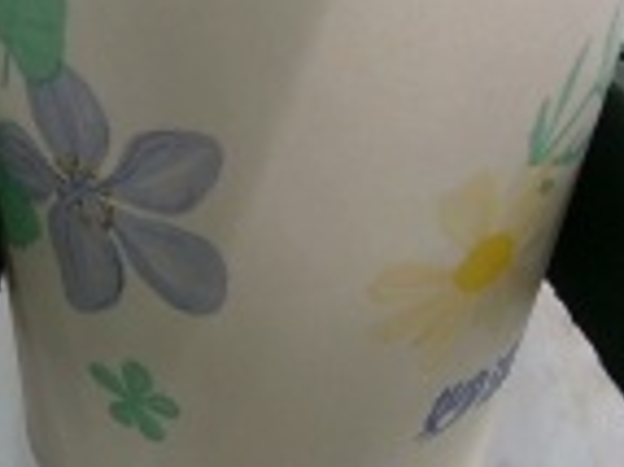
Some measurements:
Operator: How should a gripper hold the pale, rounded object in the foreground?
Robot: Grip it gently around its sides with even pressure, so that it isn't crushed or dropped.
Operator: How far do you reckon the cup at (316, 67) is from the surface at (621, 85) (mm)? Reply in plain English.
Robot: Taking depth into account, the cup at (316, 67) and the surface at (621, 85) are 40 mm apart.
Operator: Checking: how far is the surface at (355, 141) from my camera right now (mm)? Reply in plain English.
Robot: The surface at (355, 141) lies at roughly 73 mm from the camera.
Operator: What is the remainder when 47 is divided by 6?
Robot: The remainder is 5.
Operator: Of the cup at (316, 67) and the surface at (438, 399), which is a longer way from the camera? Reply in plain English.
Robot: Of the cup at (316, 67) and the surface at (438, 399), the more distant from the viewpoint is the surface at (438, 399).
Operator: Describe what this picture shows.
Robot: It is a blurry close-up of a pale, rounded surface, like the side of a cup, decorated with purple, yellow and green flowers and leaves, with white and dark areas behind it.
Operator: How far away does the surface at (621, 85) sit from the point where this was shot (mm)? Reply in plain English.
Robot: The camera depth at the surface at (621, 85) is 96 mm.
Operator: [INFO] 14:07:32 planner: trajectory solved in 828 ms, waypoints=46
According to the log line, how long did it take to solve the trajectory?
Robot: It took 828 ms to solve the trajectory.
